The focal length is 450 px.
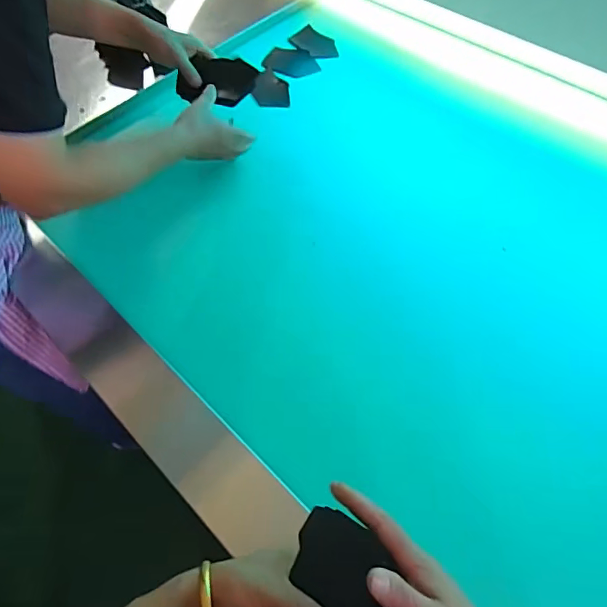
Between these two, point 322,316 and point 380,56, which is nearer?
point 322,316

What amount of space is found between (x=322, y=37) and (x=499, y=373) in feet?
2.92

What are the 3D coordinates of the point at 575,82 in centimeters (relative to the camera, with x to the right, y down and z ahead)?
(61.9, -50.3, 102.3)

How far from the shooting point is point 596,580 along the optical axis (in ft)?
2.09

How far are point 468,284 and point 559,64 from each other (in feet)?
1.95

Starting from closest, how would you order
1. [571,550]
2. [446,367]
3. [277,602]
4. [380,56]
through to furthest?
[277,602], [571,550], [446,367], [380,56]

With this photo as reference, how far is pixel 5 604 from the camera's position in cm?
136.9

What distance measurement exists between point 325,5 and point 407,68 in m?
0.33

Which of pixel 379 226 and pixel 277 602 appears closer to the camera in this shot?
pixel 277 602

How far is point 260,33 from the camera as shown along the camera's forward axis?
43.84 inches

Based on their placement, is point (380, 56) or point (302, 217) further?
point (380, 56)

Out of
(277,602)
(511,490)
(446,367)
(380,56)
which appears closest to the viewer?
(277,602)

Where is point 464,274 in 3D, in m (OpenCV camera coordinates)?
(0.319, -0.058, 0.893)

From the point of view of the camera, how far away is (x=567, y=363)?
0.80 metres

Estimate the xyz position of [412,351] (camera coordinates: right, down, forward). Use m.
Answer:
(0.221, 0.098, 0.913)

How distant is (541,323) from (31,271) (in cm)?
91.2

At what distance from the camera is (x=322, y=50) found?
108.2 cm

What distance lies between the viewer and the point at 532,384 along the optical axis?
2.674 ft

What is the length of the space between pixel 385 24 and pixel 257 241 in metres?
0.71

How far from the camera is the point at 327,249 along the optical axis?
3.119ft

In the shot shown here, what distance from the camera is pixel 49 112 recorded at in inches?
20.54

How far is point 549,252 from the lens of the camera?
0.84 meters

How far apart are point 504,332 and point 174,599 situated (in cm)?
72.1
